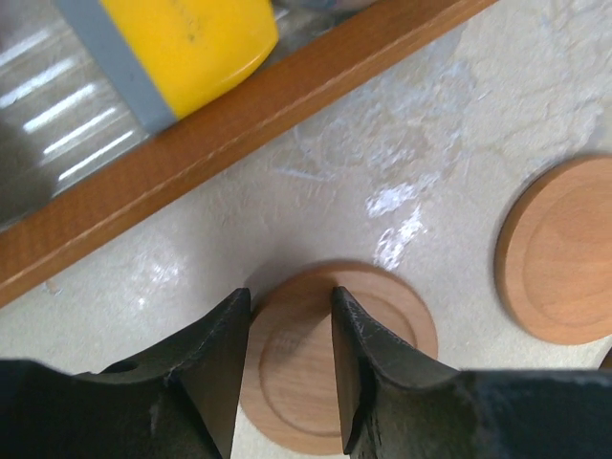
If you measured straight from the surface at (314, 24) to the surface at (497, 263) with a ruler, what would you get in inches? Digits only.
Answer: 4.9
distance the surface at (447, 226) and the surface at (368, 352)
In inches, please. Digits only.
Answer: 3.7
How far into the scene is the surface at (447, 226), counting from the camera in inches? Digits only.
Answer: 6.3
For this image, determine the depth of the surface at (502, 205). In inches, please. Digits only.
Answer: 6.4
